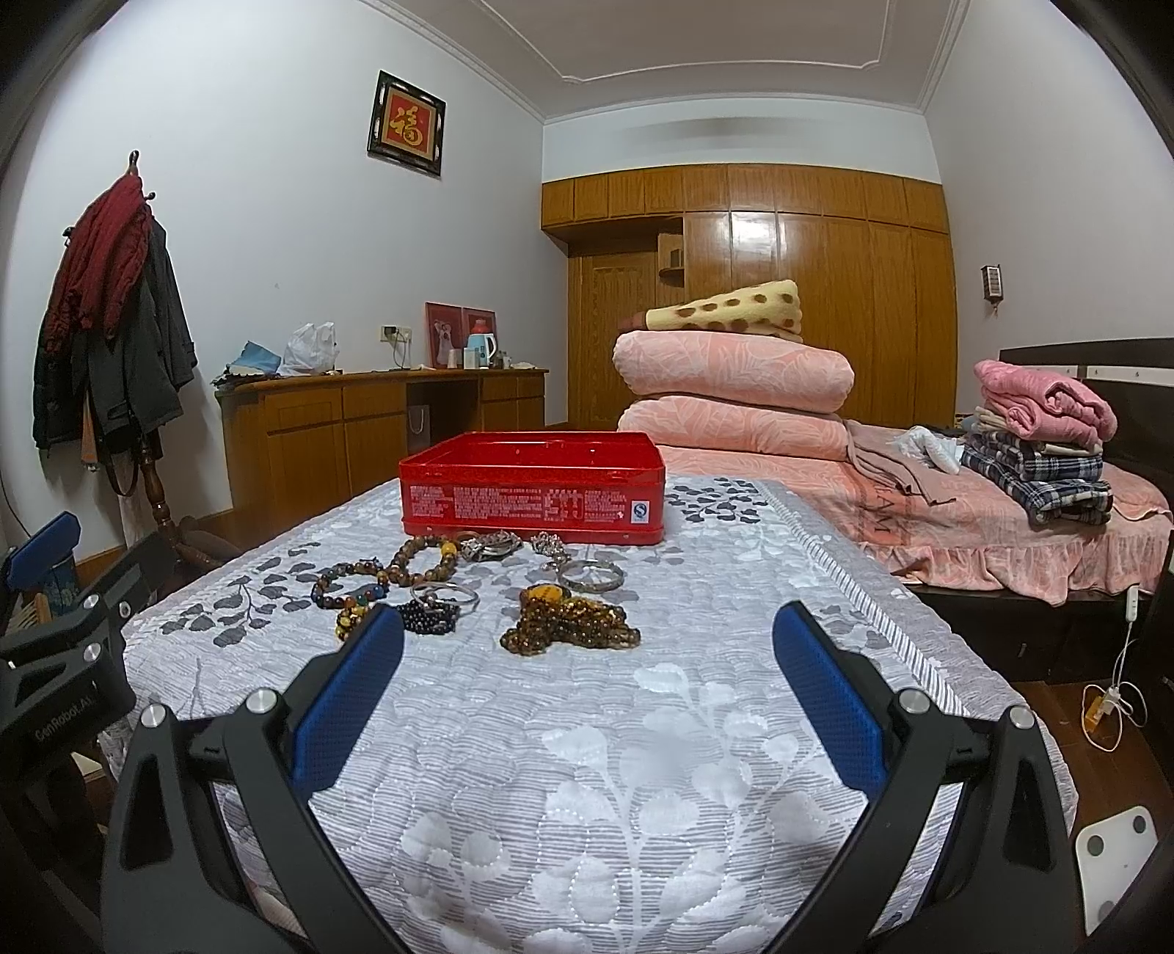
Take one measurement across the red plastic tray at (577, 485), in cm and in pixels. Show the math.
Physical size ~ 23.5 cm
Opposite edges: (401, 485), (663, 488)
Size in the image = sqrt((663 - 401)**2 + (488 - 485)**2) = 262 px
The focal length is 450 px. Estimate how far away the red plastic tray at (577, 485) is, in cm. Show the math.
Distance from the camera = focal length * physical size / size in the image = 450 * 23.5 / 262 = 40.4 cm
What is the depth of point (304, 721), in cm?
6.0
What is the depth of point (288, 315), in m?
1.698
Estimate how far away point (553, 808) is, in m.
0.129
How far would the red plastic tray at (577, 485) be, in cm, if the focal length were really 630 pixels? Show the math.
Distance from the camera = focal length * physical size / size in the image = 630 * 23.5 / 262 = 56.5 cm
